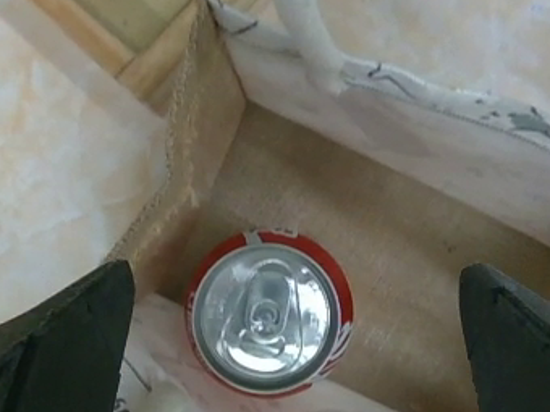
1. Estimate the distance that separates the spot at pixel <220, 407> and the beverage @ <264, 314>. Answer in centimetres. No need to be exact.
Close to 4 centimeters.
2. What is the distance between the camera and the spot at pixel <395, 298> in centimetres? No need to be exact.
34 centimeters or so.
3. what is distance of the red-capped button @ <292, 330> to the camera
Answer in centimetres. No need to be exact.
I can't tell, because I don't see any red-capped button.
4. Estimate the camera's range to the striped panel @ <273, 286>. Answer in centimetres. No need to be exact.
I don't see the striped panel anywhere in the frame.
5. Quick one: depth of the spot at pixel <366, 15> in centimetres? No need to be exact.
35 centimeters, roughly.
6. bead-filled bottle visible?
No.
